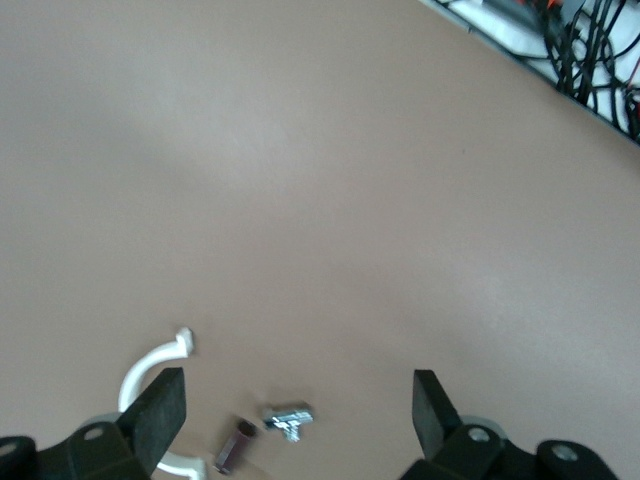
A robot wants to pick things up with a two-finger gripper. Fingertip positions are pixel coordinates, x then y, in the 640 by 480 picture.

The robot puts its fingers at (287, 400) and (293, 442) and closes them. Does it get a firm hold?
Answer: Yes

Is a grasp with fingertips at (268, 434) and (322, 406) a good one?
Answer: Yes

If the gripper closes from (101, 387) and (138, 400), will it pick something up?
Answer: No

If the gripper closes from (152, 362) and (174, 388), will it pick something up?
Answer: No

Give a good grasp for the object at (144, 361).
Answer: [[143, 348], [161, 370]]

